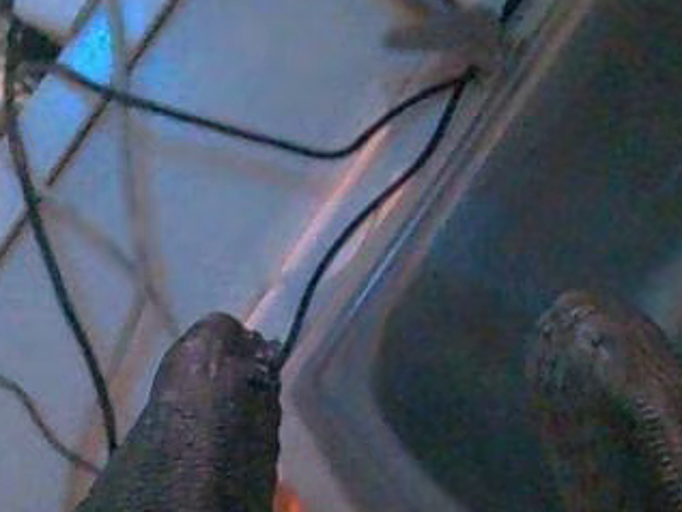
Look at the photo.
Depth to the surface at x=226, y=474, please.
around 8 centimeters
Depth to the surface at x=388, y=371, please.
around 47 centimeters
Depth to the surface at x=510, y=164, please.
around 52 centimeters
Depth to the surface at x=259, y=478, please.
around 8 centimeters
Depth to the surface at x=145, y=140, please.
around 56 centimeters
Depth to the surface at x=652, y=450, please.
around 7 centimeters
